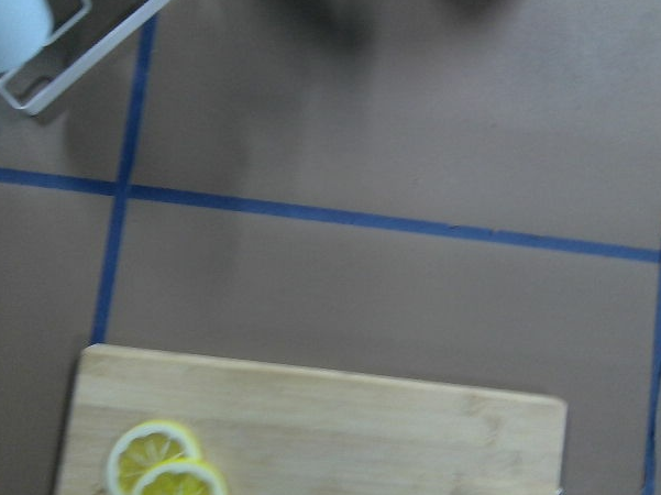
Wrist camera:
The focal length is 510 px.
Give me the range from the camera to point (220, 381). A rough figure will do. About 0.34 metres
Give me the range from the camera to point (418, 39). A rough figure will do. About 0.38 metres
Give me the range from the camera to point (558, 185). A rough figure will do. About 0.38 metres
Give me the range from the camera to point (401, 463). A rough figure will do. About 0.34 metres
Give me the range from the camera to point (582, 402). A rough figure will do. About 0.37 metres
